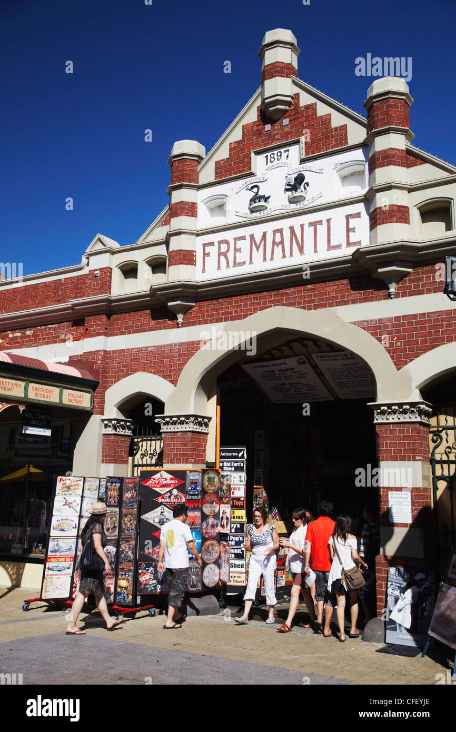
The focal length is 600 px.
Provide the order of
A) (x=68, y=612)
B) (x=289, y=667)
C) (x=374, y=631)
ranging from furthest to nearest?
(x=68, y=612) → (x=374, y=631) → (x=289, y=667)

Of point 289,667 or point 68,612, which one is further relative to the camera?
point 68,612

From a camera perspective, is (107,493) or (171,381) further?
(171,381)

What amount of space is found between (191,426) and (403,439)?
3.85 m

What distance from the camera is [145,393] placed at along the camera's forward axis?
11852mm

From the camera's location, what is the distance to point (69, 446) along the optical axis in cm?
1248

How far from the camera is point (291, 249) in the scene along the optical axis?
34.9 ft

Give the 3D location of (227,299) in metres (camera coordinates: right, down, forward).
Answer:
(-0.01, -1.22, 11.21)

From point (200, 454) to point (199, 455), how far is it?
0.06m

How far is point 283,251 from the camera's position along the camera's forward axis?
10.7 m

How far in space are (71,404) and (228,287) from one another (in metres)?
3.76

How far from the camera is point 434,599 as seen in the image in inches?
314

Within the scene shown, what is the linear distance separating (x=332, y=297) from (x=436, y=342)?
6.32 ft

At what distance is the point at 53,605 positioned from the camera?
1016 centimetres

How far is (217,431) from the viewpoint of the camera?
448 inches

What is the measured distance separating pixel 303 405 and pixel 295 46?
7.59m

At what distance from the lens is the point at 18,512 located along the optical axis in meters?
13.0

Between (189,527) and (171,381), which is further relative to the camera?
(171,381)

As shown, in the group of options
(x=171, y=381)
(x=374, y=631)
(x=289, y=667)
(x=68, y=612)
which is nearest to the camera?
(x=289, y=667)

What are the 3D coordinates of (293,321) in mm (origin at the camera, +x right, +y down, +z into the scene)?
(1106, -757, 10289)

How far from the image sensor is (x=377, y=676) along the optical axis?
6348mm

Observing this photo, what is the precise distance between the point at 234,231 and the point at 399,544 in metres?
6.23

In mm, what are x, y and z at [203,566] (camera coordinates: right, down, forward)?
(-388, 3181, 9578)
